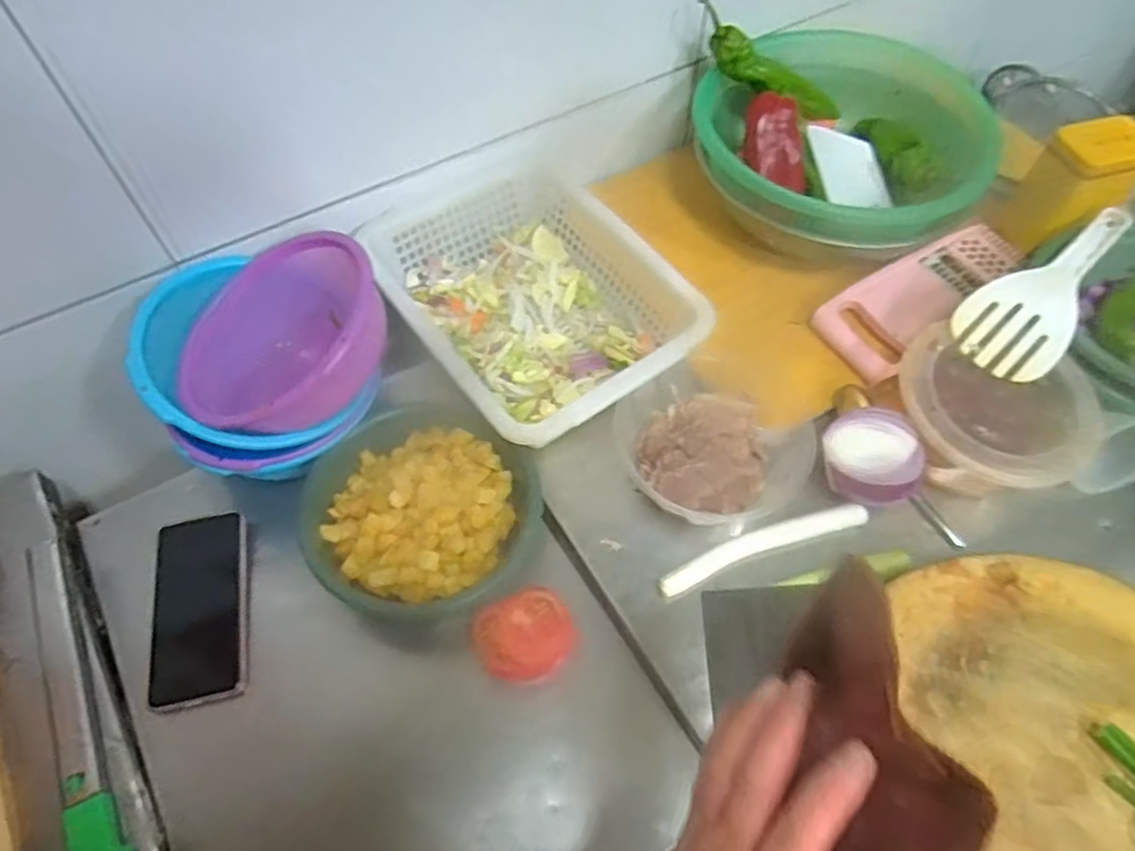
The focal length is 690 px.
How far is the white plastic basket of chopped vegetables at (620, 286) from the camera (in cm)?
68.3
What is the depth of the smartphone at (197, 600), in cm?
59.8
